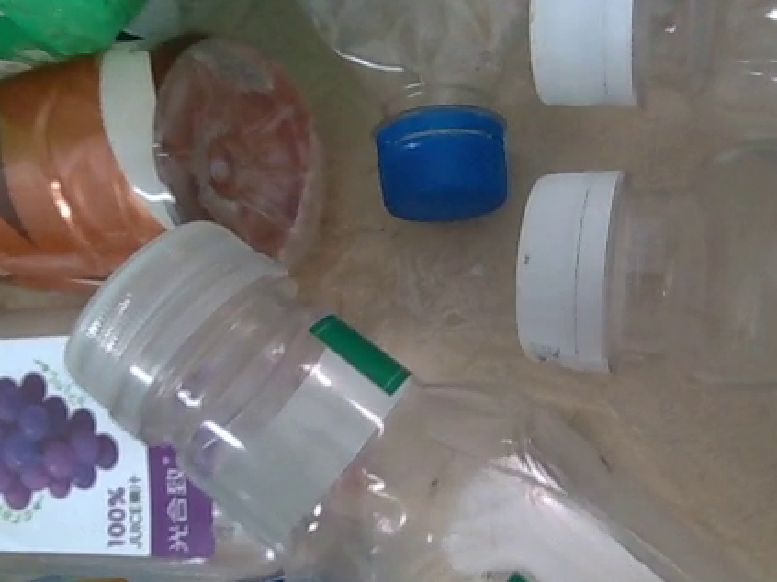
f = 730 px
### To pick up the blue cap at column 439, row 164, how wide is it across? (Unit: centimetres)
I'd say 3.0 centimetres.

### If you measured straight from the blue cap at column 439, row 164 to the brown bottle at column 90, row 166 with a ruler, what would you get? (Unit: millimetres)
Roughly 72 millimetres.

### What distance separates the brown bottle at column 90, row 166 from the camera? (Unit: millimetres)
Roughly 144 millimetres from the viewpoint.

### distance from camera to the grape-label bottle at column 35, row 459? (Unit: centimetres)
It's roughly 17.8 centimetres from the lens.

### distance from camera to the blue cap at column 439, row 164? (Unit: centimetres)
I'd estimate 16.5 centimetres.

